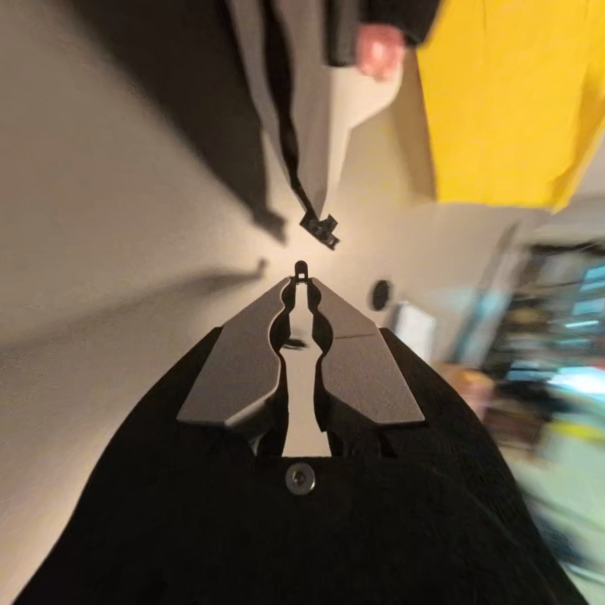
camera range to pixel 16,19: 0.084 m
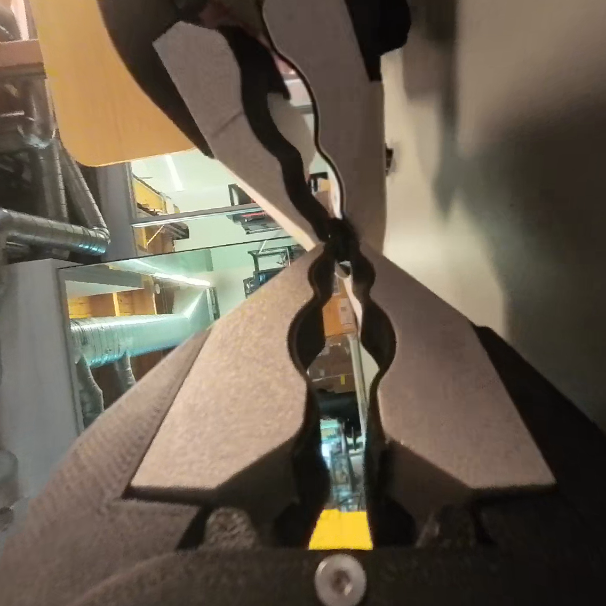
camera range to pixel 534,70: 0.074 m
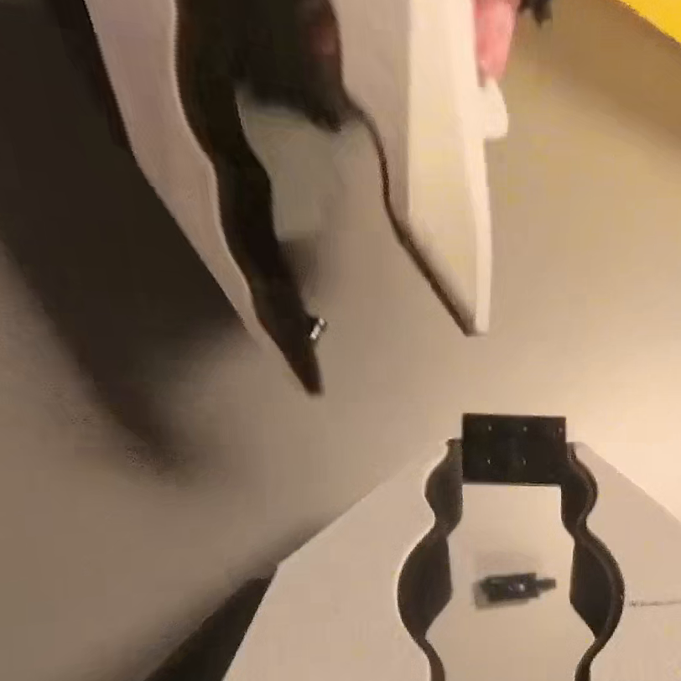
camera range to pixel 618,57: 0.282 m
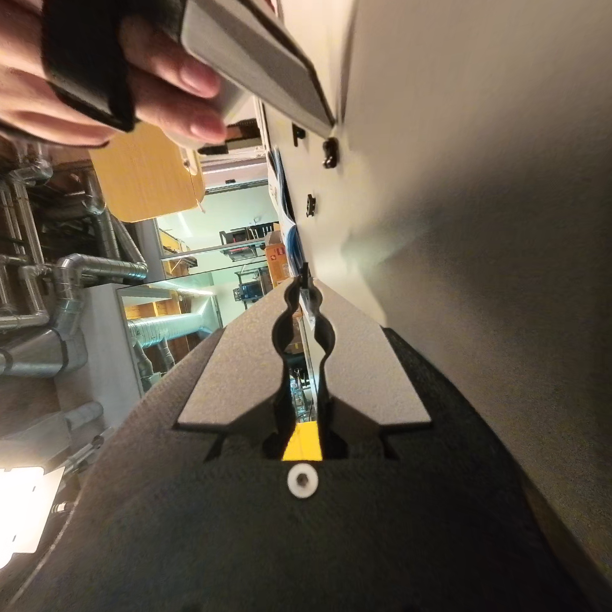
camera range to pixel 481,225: 0.055 m
